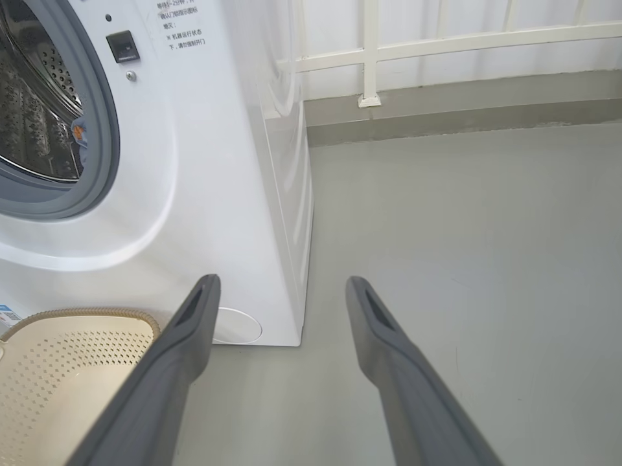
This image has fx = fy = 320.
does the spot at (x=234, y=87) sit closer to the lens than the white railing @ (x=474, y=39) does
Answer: Yes.
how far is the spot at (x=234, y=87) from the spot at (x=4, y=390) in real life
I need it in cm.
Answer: Estimated: 55.7 cm.
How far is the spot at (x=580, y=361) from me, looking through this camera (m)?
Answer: 0.458 m.
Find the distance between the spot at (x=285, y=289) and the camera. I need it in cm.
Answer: Estimated at 40.2 cm.
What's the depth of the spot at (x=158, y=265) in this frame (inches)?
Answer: 15.0 in, roughly.
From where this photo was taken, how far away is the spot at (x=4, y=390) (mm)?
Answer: Approximately 408 mm.
